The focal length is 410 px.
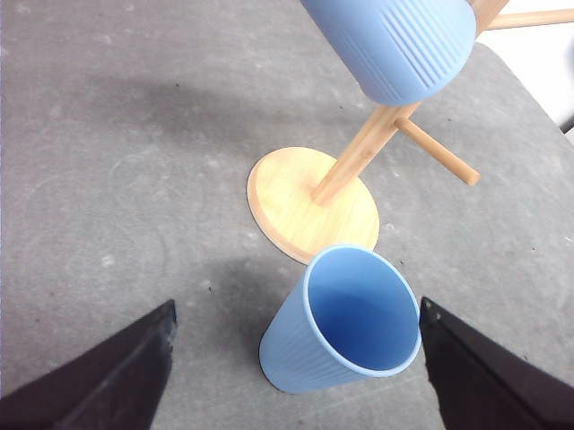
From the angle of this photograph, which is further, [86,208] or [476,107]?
[476,107]

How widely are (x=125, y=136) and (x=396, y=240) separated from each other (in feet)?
0.99

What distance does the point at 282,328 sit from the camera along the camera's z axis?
0.27 m

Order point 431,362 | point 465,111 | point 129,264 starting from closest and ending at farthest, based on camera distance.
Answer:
point 431,362 < point 129,264 < point 465,111

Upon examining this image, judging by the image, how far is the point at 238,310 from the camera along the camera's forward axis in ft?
1.09

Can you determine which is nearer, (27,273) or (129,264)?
(27,273)

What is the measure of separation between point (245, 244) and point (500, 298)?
0.31 metres

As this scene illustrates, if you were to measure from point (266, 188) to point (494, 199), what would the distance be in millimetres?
380

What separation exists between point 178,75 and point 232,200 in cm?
17.4

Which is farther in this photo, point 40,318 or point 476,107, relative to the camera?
point 476,107

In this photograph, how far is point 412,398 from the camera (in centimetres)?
35.6

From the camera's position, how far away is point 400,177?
21.03 inches

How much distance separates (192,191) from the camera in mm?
380

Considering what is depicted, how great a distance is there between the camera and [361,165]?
0.38 metres

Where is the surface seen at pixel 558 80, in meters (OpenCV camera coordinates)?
(0.813, -0.421, 1.281)

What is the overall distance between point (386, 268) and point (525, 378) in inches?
7.79

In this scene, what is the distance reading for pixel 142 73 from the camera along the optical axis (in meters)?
0.44

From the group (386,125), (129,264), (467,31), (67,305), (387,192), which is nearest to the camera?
(467,31)

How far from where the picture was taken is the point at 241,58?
20.98 inches

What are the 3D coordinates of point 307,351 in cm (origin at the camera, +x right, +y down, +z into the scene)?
(0.5, 8.2, 24.3)

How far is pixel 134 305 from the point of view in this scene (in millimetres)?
299

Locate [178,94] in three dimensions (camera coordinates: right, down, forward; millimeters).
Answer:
(-131, -131, 445)

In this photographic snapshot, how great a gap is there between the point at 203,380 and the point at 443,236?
33.7 cm
